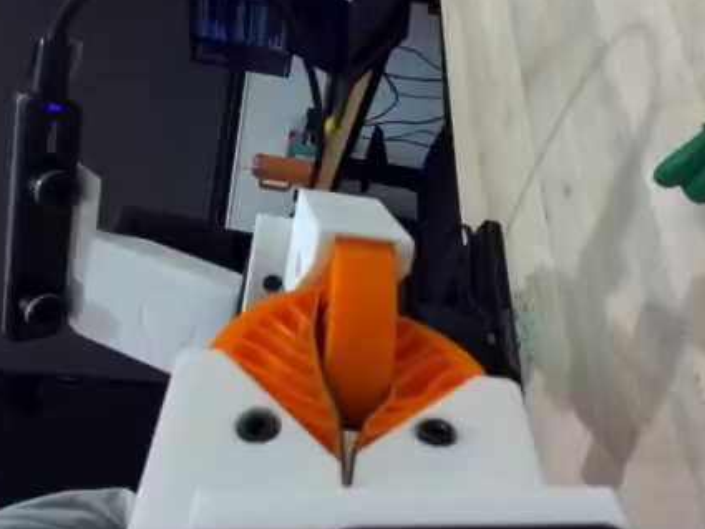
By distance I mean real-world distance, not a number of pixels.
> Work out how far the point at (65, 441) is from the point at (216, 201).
107.9 centimeters
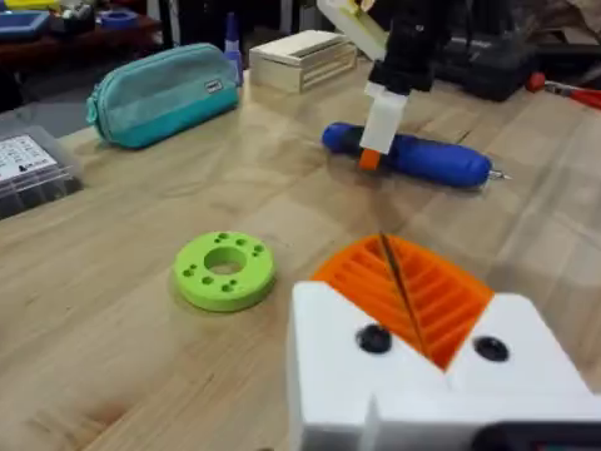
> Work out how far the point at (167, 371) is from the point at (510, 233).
37.1 centimeters
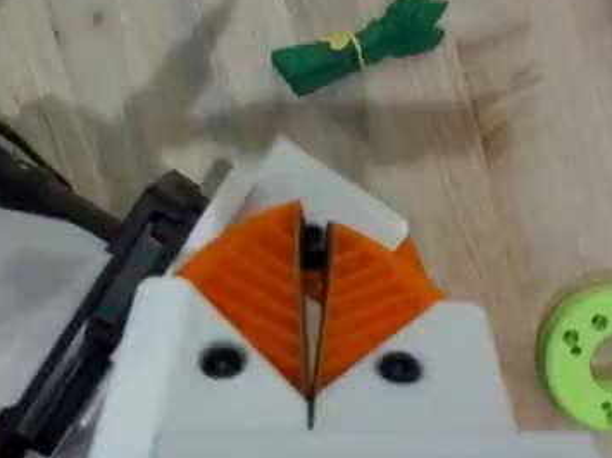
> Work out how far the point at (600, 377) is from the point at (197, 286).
33.6 centimeters
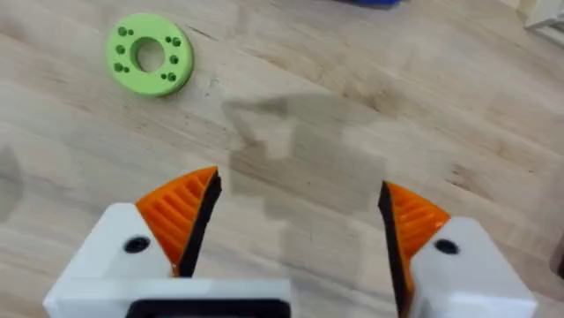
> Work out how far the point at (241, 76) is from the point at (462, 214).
33.8 centimeters
